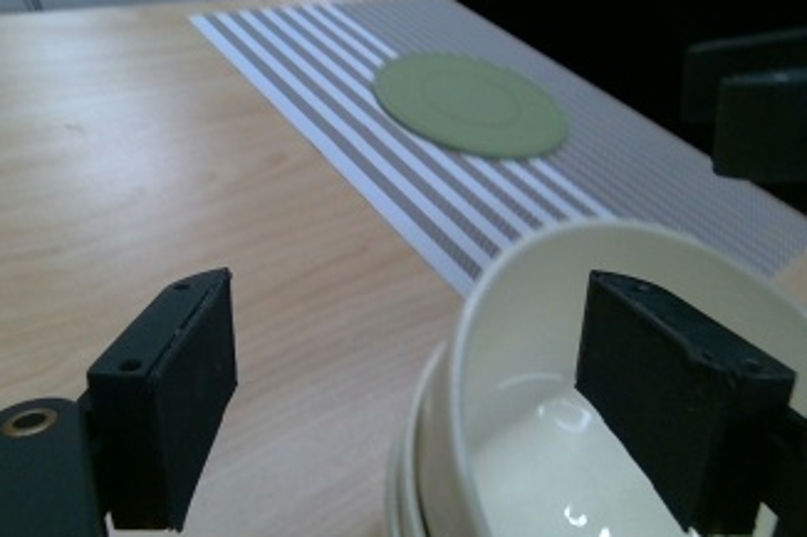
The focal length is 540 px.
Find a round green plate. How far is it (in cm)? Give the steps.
Pixel: (464, 102)
Endpoints: (377, 74), (562, 136)
Size in pixels = √((562 - 377)² + (136 - 74)²) = 195 px
Real size ≈ 15.7 cm
Distance = focal length · real size / size in pixels = 540 · 15.7 / 195 = 43.5 cm
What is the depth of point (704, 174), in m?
0.426
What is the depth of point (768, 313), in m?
0.148
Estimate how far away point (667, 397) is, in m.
0.079
